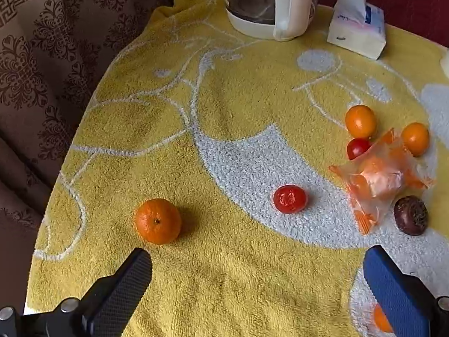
the red tomato at (290, 199) how wide
Report lengths in m. Roughly is fine.
Answer: ~0.03 m.
The mandarin at (158, 220) — depth in m? Roughly is fine.
Answer: ~0.20 m.
distance the tissue pack at (358, 22) and the dark purple fruit at (411, 215)
Report lengths in m. Roughly is fine.
Answer: ~0.30 m.
Not the pixel distance, the real one: how far is the yellow towel at (242, 303) from the mandarin at (158, 220) in m? Roughly is fine.
Answer: ~0.10 m.
Looking at this photo, is the red tomato at (290, 199) or the tissue pack at (358, 22) farther from where the picture was taken?
Answer: The tissue pack.
